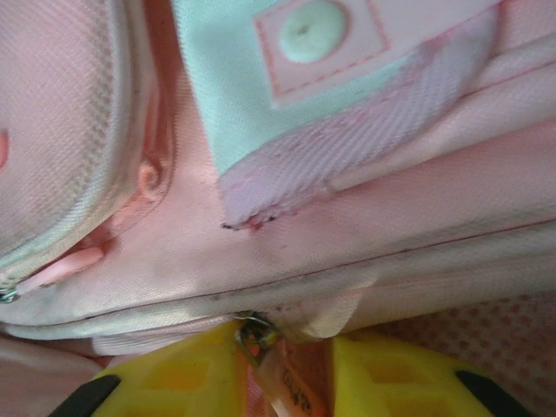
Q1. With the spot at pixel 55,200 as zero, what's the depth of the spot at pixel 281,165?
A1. Approximately -2.7 cm.

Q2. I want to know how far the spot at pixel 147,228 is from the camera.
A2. Estimated at 9.9 cm.

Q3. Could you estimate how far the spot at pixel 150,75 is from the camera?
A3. 8.9 cm from the camera.

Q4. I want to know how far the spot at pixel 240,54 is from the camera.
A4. I'd say 7.5 cm.

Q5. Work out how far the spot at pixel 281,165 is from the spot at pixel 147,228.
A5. 5.4 cm or so.

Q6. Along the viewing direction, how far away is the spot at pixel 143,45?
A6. It's 8.8 cm away.

